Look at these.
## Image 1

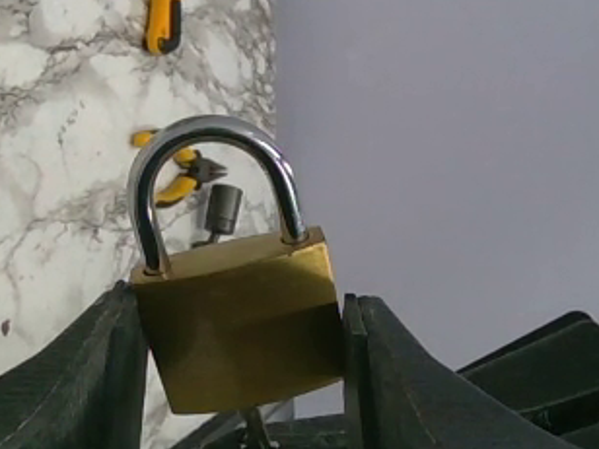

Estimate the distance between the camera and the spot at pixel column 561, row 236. Approx. 31.3 inches
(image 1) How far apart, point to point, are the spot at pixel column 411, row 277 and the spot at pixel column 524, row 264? Approx. 4.7 inches
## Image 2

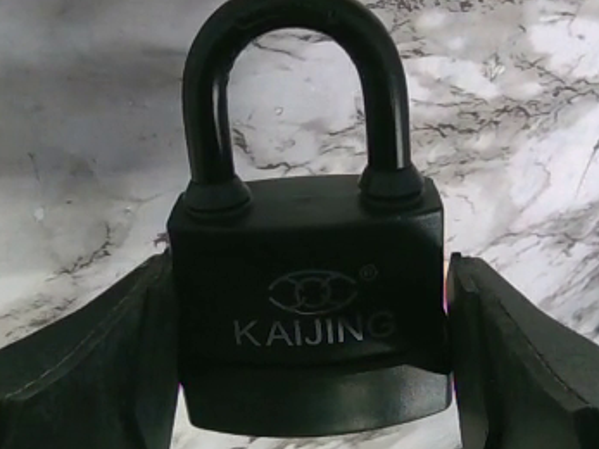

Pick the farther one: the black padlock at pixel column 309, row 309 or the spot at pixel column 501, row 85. The spot at pixel column 501, row 85
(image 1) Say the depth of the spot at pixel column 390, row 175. Approx. 33.2 inches
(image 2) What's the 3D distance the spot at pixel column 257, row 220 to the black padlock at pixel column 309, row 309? Approx. 0.8 inches
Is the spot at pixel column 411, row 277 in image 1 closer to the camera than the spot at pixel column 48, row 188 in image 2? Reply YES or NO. NO
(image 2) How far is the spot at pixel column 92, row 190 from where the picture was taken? Approx. 6.7 inches
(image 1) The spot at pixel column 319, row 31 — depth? Approx. 33.7 inches
